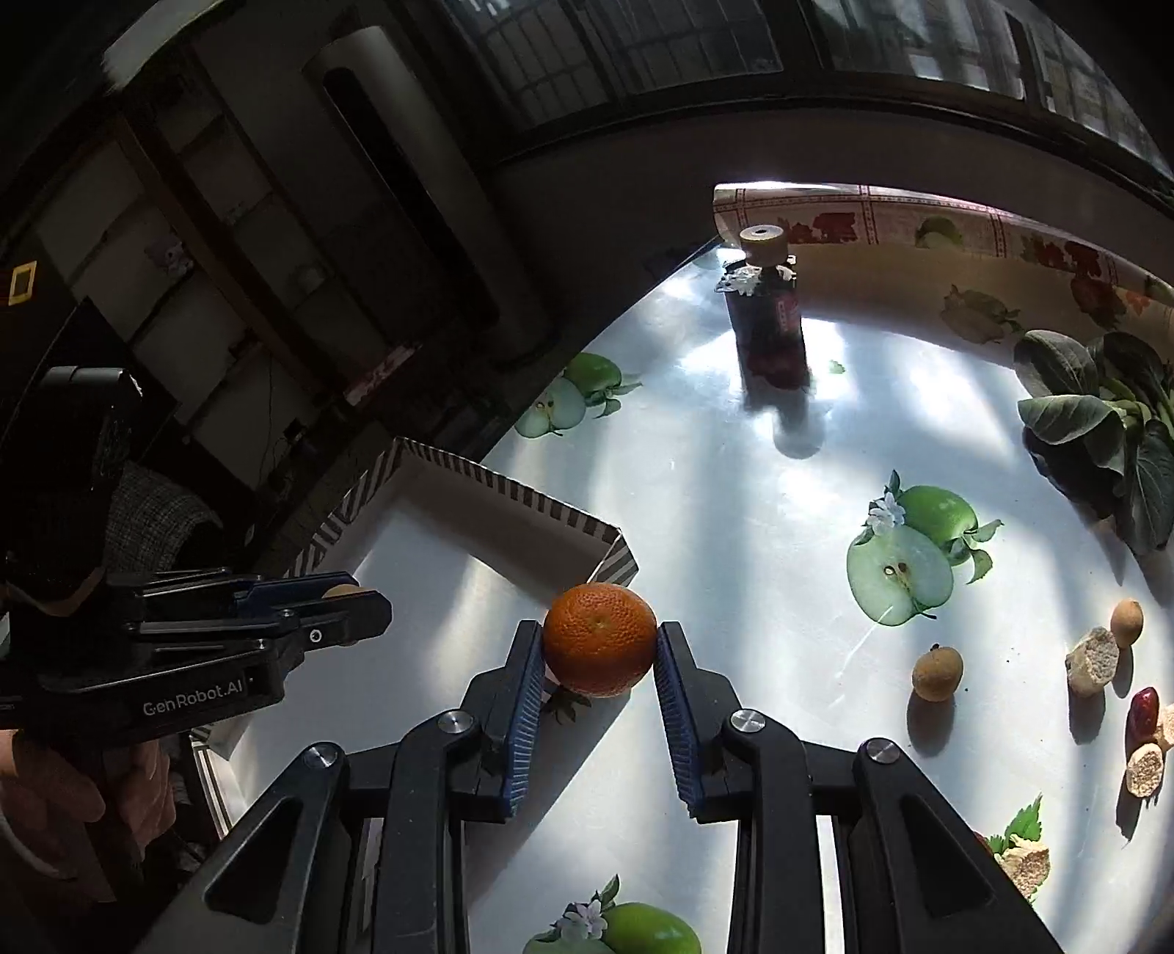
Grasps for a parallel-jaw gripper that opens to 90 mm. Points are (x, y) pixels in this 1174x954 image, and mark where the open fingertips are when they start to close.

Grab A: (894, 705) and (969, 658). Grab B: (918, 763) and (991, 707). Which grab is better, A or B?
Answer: A

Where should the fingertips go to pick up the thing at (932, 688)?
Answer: [[908, 642], [958, 717]]

